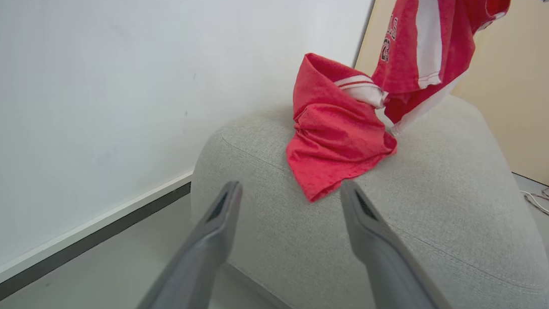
If you stretched a string from the beige panel located at (x=541, y=77) straight to the spot at (x=377, y=169), how long would it be? Answer: 1.389 m
I'm wondering how far the spot at (x=295, y=307) is from the white wall located at (x=113, y=53). Answer: Around 0.541 m, point to point.
Is the spot at (x=167, y=150) farther from the camera than the white wall located at (x=113, y=53)? Answer: yep
Estimate depth: the beige panel located at (x=541, y=77). Answer: That's 1.064 m.
Depth to the spot at (x=377, y=169), please. Answer: 0.347 m or so.
I want to know how far the spot at (x=295, y=307) is from the camera. Answer: Close to 0.382 m.
The spot at (x=459, y=205) is how far from the camera? Answer: About 0.307 m from the camera.
